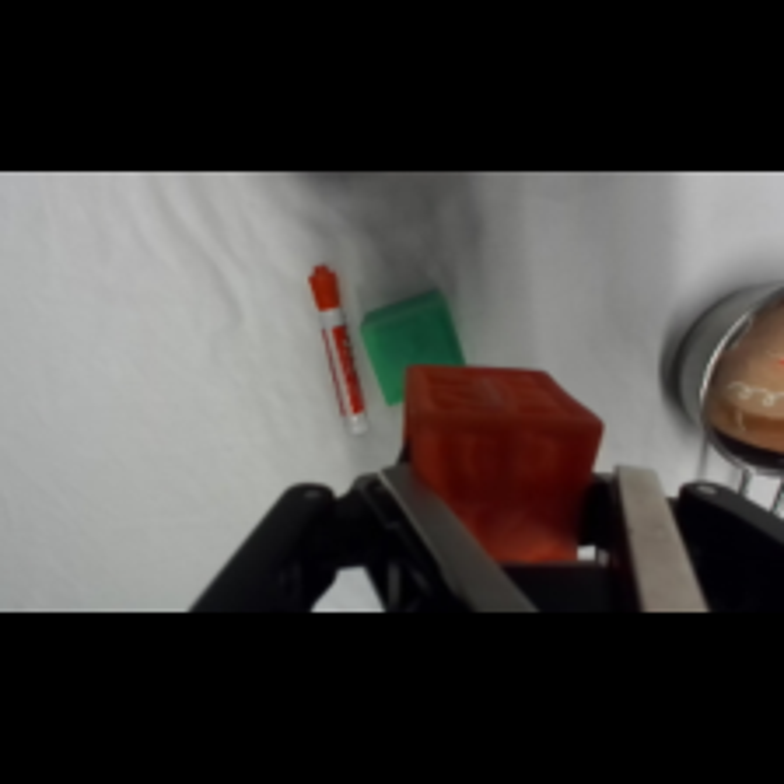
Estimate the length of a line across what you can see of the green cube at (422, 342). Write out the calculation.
True size ~ 5.0 cm
Endpoints: (373, 361), (452, 332)
Size in the image = sqrt((452 - 373)**2 + (361 - 332)**2) = 84 px
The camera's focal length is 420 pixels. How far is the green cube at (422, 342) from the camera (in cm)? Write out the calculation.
Distance from the camera = focal length * true size / size in the image = 420 * 5.0 / 84 = 25.0 cm
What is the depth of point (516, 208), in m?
0.276
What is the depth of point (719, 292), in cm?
29.0
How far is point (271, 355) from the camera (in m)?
0.310
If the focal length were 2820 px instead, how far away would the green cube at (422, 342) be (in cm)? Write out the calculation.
Distance from the camera = focal length * true size / size in the image = 2820 * 5.0 / 84 = 167.9 cm
